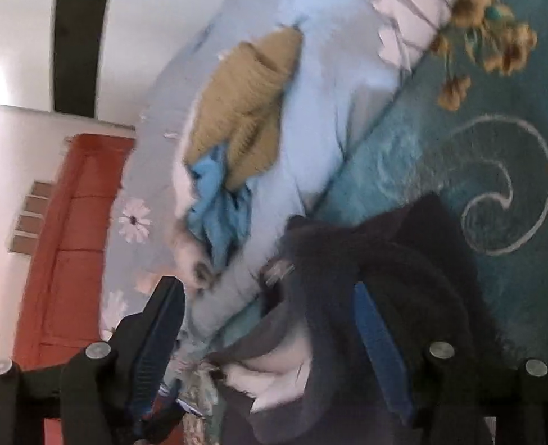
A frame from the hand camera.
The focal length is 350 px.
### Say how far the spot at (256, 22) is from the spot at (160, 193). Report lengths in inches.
about 22.5 in

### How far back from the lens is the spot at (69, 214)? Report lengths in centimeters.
about 125.0 cm

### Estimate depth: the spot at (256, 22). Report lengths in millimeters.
about 619 mm

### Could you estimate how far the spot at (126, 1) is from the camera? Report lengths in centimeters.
about 121.4 cm

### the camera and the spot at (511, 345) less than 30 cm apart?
yes

